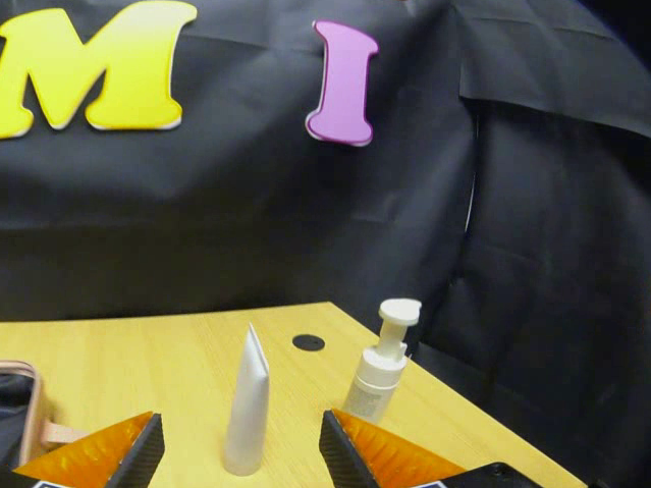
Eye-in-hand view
Camera distance of the white pump bottle at (x=382, y=365)? Answer in inches. Roughly is fine.
10 in.
Depth estimate for the white tube at (x=248, y=405), please. Answer in inches. Roughly is fine.
8 in.
Compared with the wooden table at (x=171, y=348), is the surface at (x=460, y=178) closer to the camera?
No.
the depth at the surface at (x=134, y=80)? Answer in inches. Roughly is fine.
15 in.
